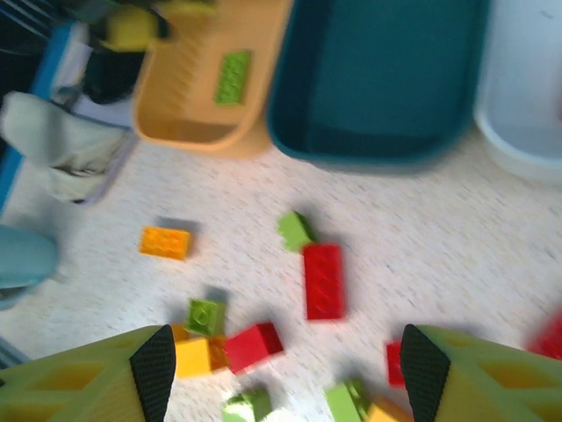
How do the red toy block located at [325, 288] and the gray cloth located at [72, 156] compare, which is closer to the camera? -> The red toy block
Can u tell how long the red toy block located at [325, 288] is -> About 6.2cm
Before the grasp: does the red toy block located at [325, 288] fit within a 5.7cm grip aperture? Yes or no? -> Yes
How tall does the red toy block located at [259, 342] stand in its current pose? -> About 3.2cm
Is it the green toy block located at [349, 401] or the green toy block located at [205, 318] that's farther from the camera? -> The green toy block located at [205, 318]
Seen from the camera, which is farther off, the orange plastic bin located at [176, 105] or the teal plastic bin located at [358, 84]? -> The orange plastic bin
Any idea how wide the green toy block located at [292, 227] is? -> About 2.5cm
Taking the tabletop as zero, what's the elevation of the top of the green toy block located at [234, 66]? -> About 1.6cm
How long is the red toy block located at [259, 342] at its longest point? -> About 4.7cm
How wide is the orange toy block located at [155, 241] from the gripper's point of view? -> About 3.0cm
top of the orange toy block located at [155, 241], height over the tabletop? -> About 2.2cm
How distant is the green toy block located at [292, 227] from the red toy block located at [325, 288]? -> About 5.9cm
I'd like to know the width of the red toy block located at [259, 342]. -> About 2.8cm
